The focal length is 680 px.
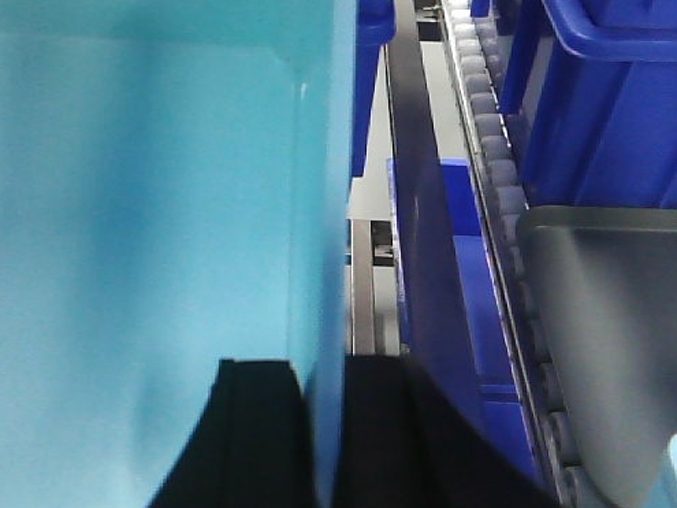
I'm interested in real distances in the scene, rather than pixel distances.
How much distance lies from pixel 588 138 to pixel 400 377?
44.8 cm

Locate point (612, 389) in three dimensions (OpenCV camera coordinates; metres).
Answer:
(0.171, 0.084, 0.439)

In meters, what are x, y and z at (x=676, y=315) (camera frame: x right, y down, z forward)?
(0.228, 0.041, 0.475)

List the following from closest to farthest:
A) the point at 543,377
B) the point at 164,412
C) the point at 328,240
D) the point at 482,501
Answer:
the point at 482,501
the point at 328,240
the point at 164,412
the point at 543,377

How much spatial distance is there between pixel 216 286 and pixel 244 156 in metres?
0.043

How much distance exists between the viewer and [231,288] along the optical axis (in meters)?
0.203

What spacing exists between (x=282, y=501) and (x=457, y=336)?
0.371 metres

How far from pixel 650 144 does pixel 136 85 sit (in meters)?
0.408

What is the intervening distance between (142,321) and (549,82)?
39.5 cm

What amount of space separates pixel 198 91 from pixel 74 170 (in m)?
0.046

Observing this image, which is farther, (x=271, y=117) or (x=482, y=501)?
(x=271, y=117)

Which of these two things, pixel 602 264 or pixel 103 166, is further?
pixel 602 264

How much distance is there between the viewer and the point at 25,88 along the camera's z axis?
20.7 centimetres

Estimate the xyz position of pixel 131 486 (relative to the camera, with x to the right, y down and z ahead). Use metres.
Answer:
(-0.059, 0.066, 0.196)

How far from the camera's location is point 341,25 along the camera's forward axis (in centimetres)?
12.2

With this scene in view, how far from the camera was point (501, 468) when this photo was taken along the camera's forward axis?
0.083m

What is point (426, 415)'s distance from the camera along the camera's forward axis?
0.307 ft

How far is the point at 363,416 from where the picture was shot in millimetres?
96

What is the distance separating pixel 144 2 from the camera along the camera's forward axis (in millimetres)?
219

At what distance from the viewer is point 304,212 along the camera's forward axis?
0.729 ft

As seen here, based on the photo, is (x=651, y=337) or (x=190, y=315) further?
(x=651, y=337)

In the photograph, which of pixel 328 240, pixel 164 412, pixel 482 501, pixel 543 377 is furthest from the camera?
pixel 543 377

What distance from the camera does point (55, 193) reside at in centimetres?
20.2
